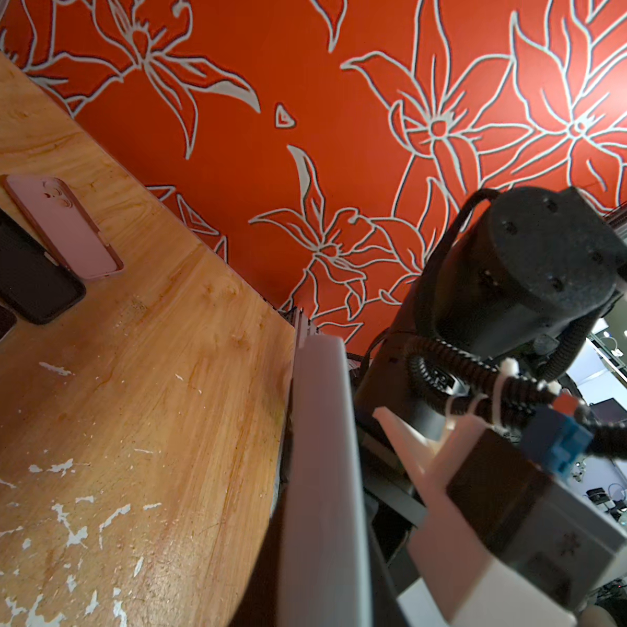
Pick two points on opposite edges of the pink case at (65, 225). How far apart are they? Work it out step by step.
Physical size ≈ 15.3 cm
Edges: (27, 175), (103, 276)
Size in pixels = √((103 − 27)² + (276 − 175)²) = 126 px
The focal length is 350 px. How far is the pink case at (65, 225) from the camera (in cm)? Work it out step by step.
Depth = focal length × physical size ÷ size in pixels = 350 × 15.3 ÷ 126 = 42.5 cm
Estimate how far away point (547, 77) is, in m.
0.60
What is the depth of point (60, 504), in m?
0.29
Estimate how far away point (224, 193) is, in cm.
71.9
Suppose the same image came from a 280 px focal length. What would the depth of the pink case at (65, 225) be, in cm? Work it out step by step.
Depth = focal length × physical size ÷ size in pixels = 280 × 15.3 ÷ 126 = 34.0 cm
